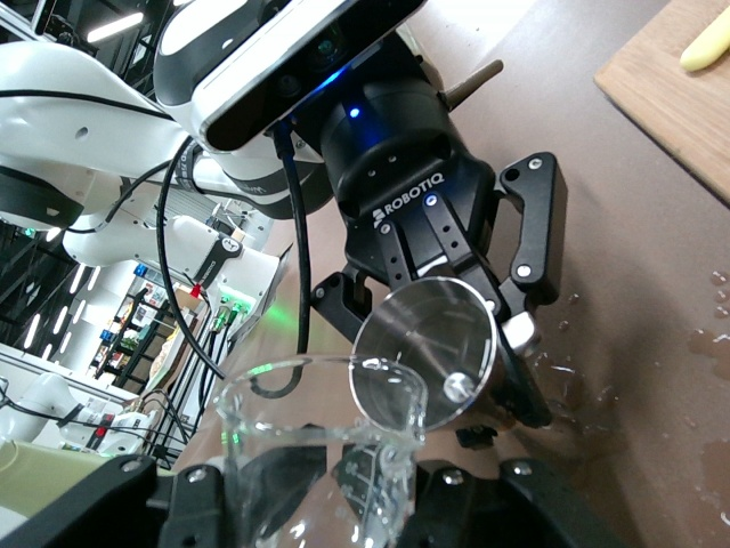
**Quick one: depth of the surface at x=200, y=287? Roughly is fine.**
About 95 centimetres.

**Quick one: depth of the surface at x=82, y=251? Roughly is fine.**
About 80 centimetres.

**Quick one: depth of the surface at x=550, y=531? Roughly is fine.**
About 9 centimetres.

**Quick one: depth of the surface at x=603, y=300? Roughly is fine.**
About 24 centimetres.

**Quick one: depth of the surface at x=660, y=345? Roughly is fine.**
About 20 centimetres.

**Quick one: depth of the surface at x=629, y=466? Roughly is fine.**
About 18 centimetres.

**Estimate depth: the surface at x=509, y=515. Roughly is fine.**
Close to 10 centimetres.

